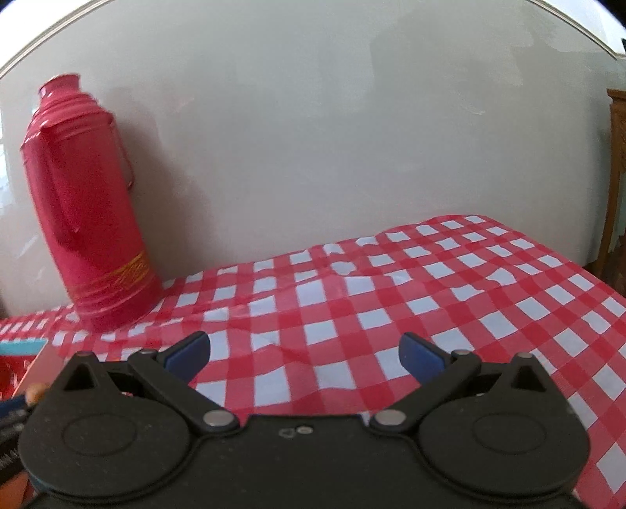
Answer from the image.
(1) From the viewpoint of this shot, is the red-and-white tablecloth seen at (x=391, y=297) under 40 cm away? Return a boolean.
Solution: True
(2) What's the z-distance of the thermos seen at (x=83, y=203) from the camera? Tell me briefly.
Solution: The thermos seen at (x=83, y=203) sits about 27.1 cm away.
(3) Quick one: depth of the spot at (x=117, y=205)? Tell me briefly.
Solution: Approximately 31.9 cm.
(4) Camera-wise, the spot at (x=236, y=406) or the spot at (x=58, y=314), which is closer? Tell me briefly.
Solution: That's the spot at (x=236, y=406).
